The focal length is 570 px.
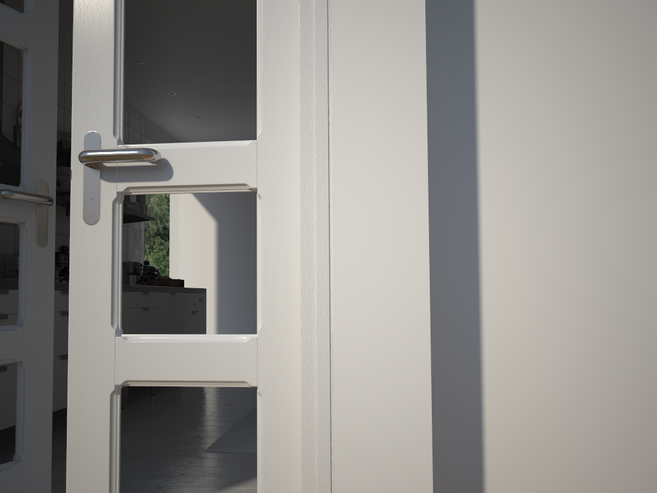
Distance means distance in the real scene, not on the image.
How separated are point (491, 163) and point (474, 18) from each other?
0.36 metres

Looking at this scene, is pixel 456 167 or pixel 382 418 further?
pixel 456 167

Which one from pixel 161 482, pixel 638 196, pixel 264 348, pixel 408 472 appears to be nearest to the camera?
pixel 408 472

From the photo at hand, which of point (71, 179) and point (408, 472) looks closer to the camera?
point (408, 472)

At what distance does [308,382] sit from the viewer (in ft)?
3.90

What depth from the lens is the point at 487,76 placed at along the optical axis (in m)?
1.38

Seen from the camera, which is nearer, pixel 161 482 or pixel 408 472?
pixel 408 472

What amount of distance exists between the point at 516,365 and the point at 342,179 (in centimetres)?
61

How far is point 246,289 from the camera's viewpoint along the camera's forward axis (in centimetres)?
655

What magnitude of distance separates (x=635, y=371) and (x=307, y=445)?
0.78 m

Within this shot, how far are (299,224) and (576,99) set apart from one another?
732 mm

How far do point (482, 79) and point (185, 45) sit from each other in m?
3.28

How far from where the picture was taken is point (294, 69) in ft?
4.19

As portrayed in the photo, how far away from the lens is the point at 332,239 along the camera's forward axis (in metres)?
1.19

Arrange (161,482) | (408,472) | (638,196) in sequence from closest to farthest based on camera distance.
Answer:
(408,472), (638,196), (161,482)

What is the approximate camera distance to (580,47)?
1365 mm

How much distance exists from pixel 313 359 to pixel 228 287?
5.50 m

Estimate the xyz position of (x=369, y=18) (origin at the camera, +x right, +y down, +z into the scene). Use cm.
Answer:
(9, -53, 121)

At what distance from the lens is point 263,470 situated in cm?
124

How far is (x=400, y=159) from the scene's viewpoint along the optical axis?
46.8 inches

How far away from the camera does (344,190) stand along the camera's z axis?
1197mm

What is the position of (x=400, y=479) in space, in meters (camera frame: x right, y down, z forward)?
(0.15, 0.43, 1.16)

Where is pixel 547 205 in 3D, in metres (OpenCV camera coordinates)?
(0.52, -0.15, 1.36)
